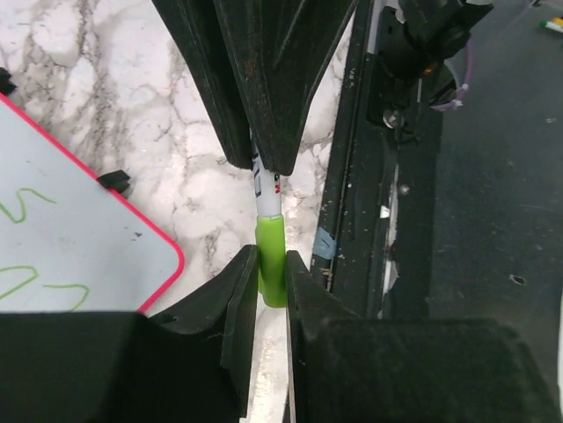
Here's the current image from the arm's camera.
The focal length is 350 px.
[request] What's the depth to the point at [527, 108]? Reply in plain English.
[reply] It's 544 millimeters away.
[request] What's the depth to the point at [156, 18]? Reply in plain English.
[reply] It's 412 millimeters away.
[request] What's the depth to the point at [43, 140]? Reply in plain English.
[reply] It's 315 millimeters away.
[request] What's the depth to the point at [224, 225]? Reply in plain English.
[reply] It's 372 millimeters away.
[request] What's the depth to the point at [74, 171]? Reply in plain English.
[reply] It's 313 millimeters away.
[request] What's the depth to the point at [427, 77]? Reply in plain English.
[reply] It's 498 millimeters away.
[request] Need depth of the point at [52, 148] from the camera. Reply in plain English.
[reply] 315 millimeters.
